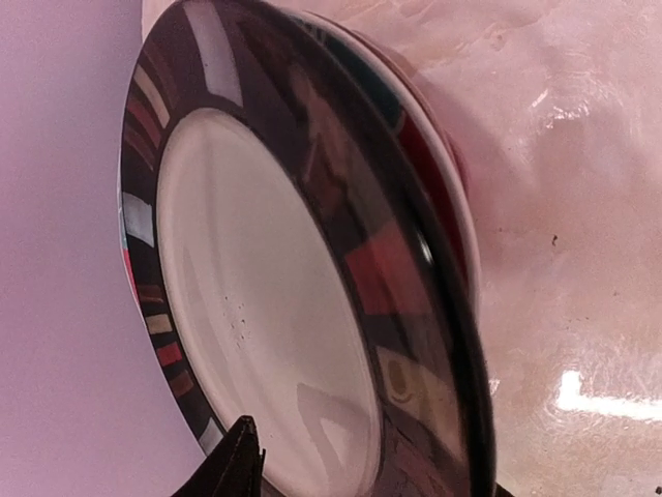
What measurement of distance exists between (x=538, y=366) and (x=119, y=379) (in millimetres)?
332

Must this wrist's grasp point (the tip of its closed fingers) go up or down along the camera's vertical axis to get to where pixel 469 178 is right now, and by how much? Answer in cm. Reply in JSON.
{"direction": "up", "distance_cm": 7.6}

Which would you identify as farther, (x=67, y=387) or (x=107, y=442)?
(x=107, y=442)

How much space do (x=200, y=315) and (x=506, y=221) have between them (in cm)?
15.0

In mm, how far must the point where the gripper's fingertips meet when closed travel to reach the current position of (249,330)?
83

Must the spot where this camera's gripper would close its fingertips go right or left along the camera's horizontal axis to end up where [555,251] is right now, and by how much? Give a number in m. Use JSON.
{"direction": "right", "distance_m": 0.075}

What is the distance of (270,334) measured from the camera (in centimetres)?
15.8

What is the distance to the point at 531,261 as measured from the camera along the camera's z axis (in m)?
0.12

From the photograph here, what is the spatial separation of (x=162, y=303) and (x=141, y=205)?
5.6 cm

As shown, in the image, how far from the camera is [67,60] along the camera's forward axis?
0.758 ft

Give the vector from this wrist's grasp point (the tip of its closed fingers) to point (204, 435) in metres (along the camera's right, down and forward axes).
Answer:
(-0.073, 0.054, 0.084)

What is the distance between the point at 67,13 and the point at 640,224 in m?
0.41

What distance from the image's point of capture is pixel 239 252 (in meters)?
0.15

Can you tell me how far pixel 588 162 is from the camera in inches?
3.75

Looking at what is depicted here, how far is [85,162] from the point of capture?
26.0 centimetres

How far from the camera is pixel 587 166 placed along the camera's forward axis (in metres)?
0.10

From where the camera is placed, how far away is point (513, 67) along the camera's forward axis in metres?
0.10

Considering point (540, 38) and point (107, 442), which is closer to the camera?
point (540, 38)

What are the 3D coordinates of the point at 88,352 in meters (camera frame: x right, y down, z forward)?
(-0.215, 0.091, 0.264)

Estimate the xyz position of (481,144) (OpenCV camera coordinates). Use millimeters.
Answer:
(52, -36, 117)

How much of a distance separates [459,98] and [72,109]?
0.30 meters

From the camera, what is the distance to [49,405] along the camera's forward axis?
0.23 meters

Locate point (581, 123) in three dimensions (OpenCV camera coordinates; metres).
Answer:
(0.080, -0.040, 0.093)

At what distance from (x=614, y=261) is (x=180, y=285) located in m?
0.19

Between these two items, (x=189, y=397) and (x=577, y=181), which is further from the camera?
(x=189, y=397)

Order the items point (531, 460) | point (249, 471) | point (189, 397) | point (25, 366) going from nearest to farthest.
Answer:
point (249, 471), point (531, 460), point (189, 397), point (25, 366)

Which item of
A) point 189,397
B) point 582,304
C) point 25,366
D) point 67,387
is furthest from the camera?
point 67,387
